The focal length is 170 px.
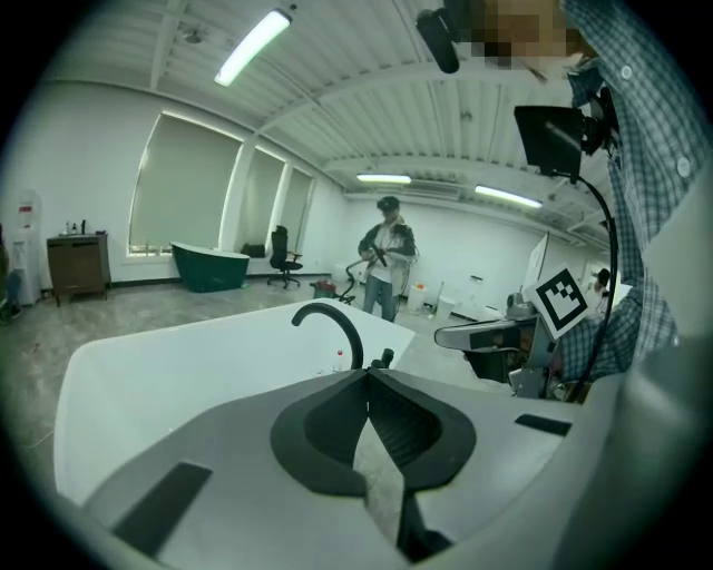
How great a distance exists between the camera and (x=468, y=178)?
8.640 feet

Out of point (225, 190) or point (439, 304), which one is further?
point (439, 304)

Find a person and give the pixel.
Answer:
(386, 266)

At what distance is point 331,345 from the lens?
1.23 meters

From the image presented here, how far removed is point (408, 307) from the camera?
372.3cm

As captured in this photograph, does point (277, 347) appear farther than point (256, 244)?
No

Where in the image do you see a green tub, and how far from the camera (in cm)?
(208, 266), 188.7 cm

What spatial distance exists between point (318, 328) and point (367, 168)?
3.23 m

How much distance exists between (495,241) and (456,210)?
1.18 meters

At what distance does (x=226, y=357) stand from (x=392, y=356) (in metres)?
0.80

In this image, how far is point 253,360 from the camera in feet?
2.63

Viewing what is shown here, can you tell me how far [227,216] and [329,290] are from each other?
234.9cm

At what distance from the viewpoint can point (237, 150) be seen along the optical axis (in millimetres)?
2100

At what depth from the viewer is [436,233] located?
389.7 centimetres

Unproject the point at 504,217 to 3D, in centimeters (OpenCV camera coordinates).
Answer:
(304.0, -142.5, 284.7)

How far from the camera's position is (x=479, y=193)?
3.06 meters

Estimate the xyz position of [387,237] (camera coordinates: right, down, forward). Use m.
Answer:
(0.264, -0.492, 1.746)

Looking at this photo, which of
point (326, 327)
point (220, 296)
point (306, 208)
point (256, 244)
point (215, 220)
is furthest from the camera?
point (306, 208)

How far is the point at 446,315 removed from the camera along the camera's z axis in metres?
3.46
